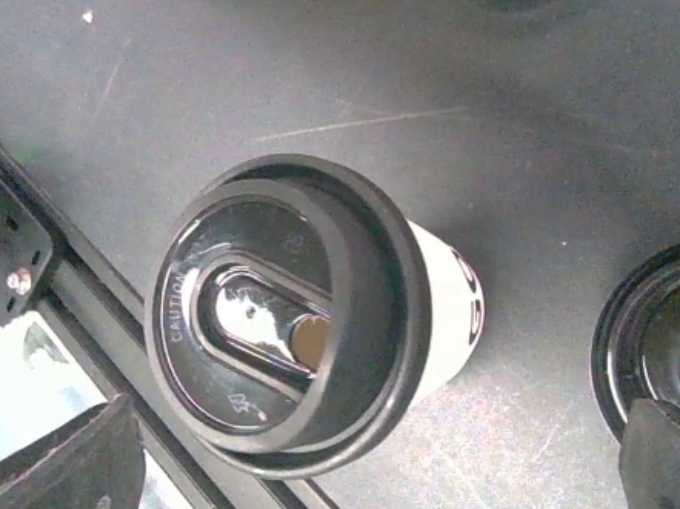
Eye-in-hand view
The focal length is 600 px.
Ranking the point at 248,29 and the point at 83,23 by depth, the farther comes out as the point at 83,23.
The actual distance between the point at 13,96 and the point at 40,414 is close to 22 cm.
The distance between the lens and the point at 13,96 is 42 cm.
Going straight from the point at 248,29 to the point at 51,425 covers 26 cm.
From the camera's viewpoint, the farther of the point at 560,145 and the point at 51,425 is the point at 51,425.
